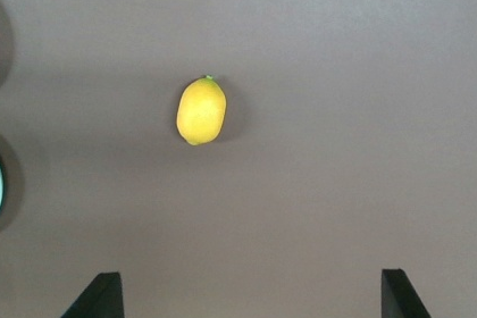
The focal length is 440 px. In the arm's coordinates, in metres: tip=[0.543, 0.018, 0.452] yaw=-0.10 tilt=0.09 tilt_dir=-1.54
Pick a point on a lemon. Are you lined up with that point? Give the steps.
Lemon: pixel (202, 106)
Spot straight below the gripper: (267, 94)
Gap right in the image ≈ -0.079 m
Gap up in the image ≈ -0.005 m
Image right, in the arm's axes = (cos(yaw), sin(yaw)) = (cos(-0.10), sin(-0.10)) = (0.995, -0.100)
Image up, in the arm's axes = (-sin(yaw), cos(yaw)) = (0.100, 0.995)
Move = gap right × image right + gap up × image up = -0.079 × (0.995, -0.100) + (-0.005) × (0.100, 0.995) = (-0.079, 0.003) m
New position = tip + move = (0.543, 0.018) + (-0.079, 0.003) = (0.464, 0.021) m
Length of the move = √((-0.079)² + 0.003²) = 0.079 m
Lined up (within 0.02 m)? 0.079 ≥ 0.02, so no
